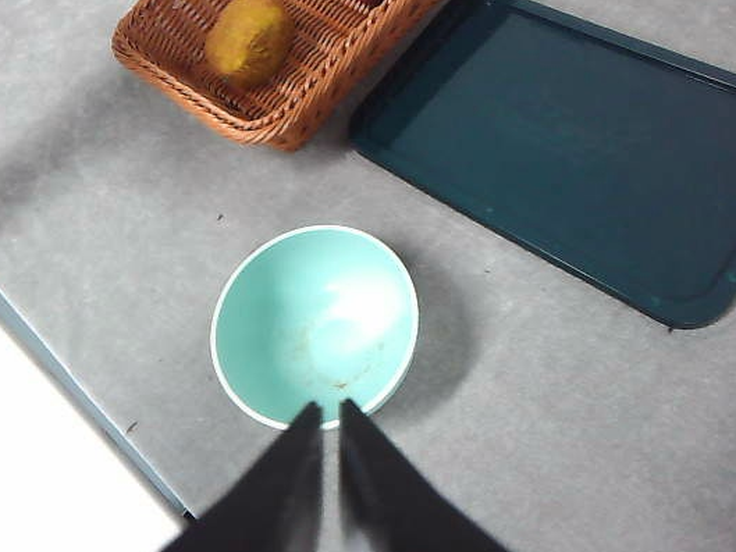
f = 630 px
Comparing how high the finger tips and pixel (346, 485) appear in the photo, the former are higher.
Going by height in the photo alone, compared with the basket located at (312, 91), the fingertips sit lower.
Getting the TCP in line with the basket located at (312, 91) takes 1cm to the left and 3cm up.
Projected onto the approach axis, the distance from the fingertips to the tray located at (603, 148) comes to 29cm.
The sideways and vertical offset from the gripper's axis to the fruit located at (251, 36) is 6cm to the left and 7cm up.
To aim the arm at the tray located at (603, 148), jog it 17cm to the right and 0cm up.
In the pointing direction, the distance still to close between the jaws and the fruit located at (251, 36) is 38cm.
